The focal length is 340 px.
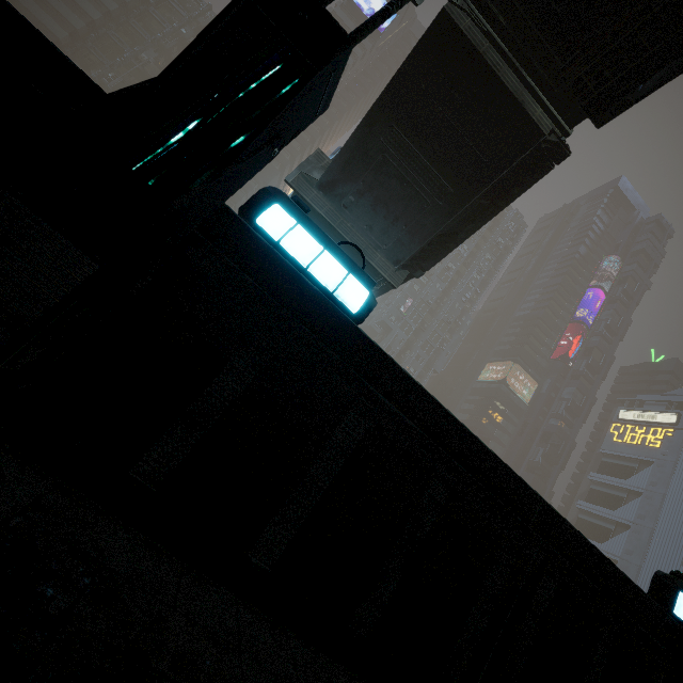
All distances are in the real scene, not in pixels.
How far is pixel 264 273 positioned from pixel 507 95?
33.5 feet

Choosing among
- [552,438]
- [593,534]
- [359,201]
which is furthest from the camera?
[552,438]

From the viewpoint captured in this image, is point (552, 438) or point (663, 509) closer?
point (663, 509)

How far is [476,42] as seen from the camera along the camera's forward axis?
8.83 m

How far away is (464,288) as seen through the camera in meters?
73.7

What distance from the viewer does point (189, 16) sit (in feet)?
183

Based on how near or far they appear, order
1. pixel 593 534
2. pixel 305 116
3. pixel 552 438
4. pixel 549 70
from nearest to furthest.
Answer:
pixel 305 116 → pixel 549 70 → pixel 593 534 → pixel 552 438

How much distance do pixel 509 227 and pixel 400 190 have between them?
80.9 metres

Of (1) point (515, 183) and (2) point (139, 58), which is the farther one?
(2) point (139, 58)

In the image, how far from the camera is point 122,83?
5334cm

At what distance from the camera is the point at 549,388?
76625 mm

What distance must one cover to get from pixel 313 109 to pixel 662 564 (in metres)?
73.1

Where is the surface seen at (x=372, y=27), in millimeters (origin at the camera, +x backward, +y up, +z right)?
(-2471, 2274, 228)

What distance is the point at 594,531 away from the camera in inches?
2292

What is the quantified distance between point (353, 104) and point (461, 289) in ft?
144

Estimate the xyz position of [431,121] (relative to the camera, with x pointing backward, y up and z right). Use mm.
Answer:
(-10000, 6453, 2641)

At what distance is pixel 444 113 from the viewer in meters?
9.80

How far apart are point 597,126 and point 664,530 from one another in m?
68.9

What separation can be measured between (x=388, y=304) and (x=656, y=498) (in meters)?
55.4

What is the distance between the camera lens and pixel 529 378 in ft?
258

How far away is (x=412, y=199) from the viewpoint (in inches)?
448

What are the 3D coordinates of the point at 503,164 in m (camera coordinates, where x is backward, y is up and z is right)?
(-10.05, 5.20, 4.76)

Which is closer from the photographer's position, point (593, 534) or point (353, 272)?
point (353, 272)
